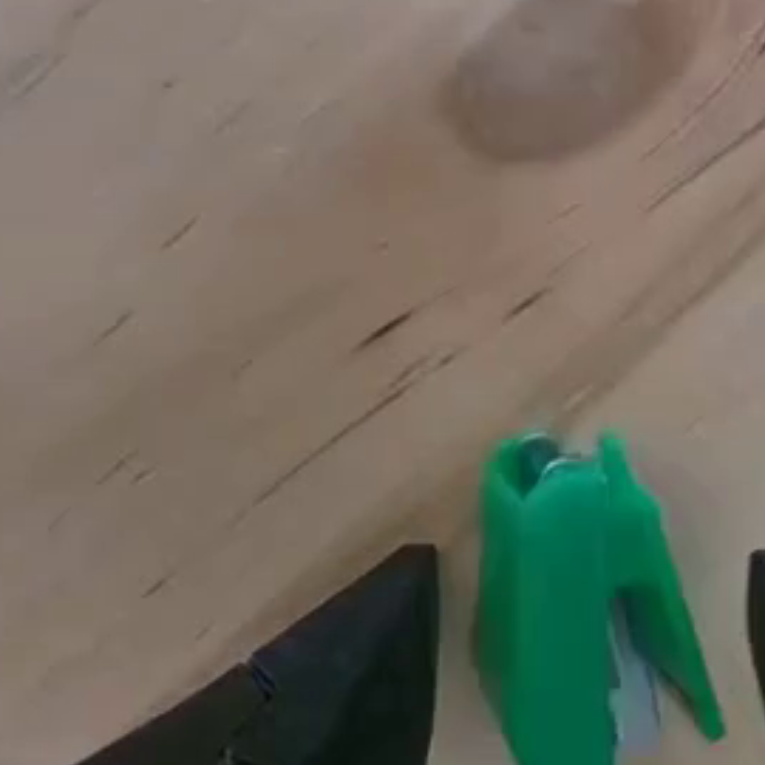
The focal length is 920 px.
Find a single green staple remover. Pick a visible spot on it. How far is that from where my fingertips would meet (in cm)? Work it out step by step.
Where the fingertips would meet: pixel (593, 597), depth ≈ 11.0 cm
Single green staple remover: pixel (576, 613), depth ≈ 10.2 cm
Forward = object depth - fingertip depth = 10.2 - 11.0 = -0.8 cm
Right of the fingertips ≈ -0.3 cm
Down from the fingertips ≈ 0.1 cm
Straight-line distance = sqrt(forward^2 + right^2 + down^2) = sqrt((-0.8)^2 + (-0.3)^2 + 0.1^2) = 0.9 cm
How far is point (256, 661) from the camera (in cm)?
7.3
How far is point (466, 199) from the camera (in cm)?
9.8
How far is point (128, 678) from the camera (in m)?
0.105
